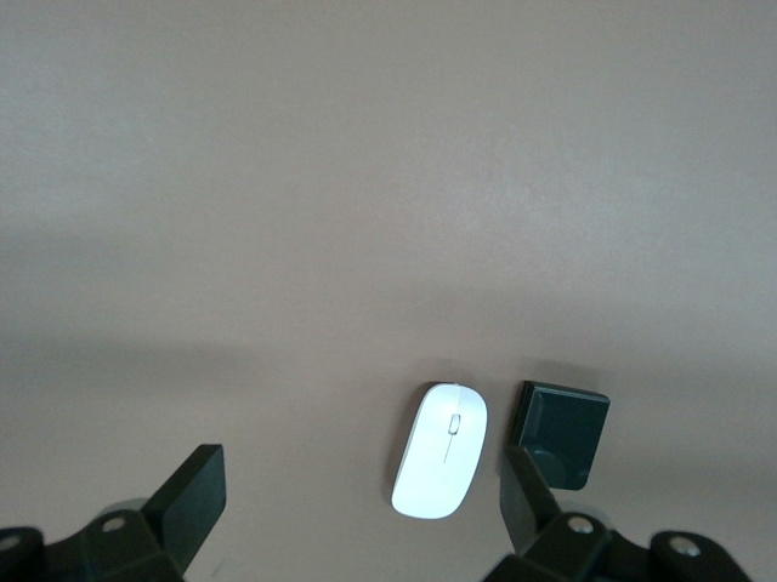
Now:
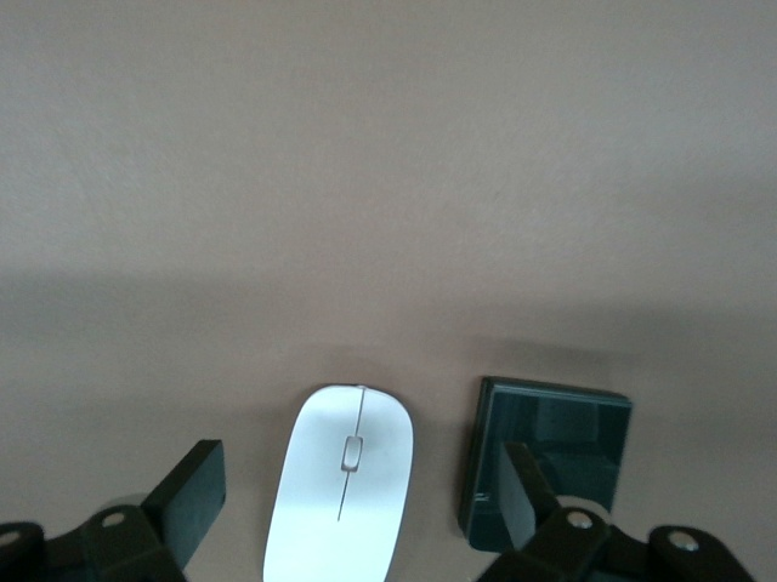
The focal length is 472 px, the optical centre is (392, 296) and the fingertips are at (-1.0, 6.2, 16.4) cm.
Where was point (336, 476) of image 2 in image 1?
[444, 437]
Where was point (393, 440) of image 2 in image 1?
[476, 417]
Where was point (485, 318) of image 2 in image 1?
[529, 345]
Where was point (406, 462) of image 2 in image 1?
[482, 430]
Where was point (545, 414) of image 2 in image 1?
[560, 405]
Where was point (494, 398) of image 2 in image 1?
[534, 394]
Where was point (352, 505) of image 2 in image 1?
[452, 453]
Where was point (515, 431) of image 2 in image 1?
[542, 414]
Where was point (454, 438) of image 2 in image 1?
[505, 416]
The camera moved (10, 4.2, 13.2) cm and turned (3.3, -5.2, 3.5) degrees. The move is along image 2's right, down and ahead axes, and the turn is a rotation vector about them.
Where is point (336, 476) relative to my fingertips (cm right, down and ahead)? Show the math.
In image 1: (444, 437)
Lens distortion: small
With the camera's turn undone = (444, 437) rotated by (-3.3, 5.2, -3.5) degrees = (499, 465)
Shift in x = 499 - 336 = 163 px
Pixels from centre = 499 - 392 = 107 px
Depth = (focal length * move right - pixels from centre * move ahead) / shift = (472 * 10 - 107 * 13.2) / 163 = (4720 - 1412.4) / 163 = 3307.6 / 163 = 20.3 cm
Right of the camera = (x - centre x) * depth / focal length = (336 - 392) * 20.3 / 472 = -2.4 cm
Down from the camera = (y - centre y) * depth / focal length = (476 - 296) * 20.3 / 472 = 7.7 cm
From the fingertips = (right, down, depth) - fingertips = (-2.4, 7.7, 20.3) - (-1.0, 6.2, 16.4) = (-1.4, 1.5, 3.9) cm
Would closing now pinch that exact spot? no
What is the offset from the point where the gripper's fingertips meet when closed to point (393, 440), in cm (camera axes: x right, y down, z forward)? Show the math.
In image 1: (476, 417)
Lens distortion: small
With the camera's turn undone = (476, 417) rotated by (-3.3, 5.2, -3.5) degrees = (531, 442)
Shift in x = 531 - 393 = 138 px
Pixels from centre = 531 - 392 = 139 px
Depth = (focal length * move right - pixels from centre * move ahead) / shift = (472 * 10 - 139 * 13.2) / 138 = (4720 - 1834.8) / 138 = 2885.2 / 138 = 20.9 cm
Right of the camera = (x - centre x) * depth / focal length = (393 - 392) * 20.9 / 472 = 0.0 cm
Down from the camera = (y - centre y) * depth / focal length = (440 - 296) * 20.9 / 472 = 6.4 cm
From the fingertips = (right, down, depth) - fingertips = (0.0, 6.4, 20.9) - (-1.0, 6.2, 16.4) = (1.0, 0.2, 4.5) cm
Would closing now pinch that exact spot? no
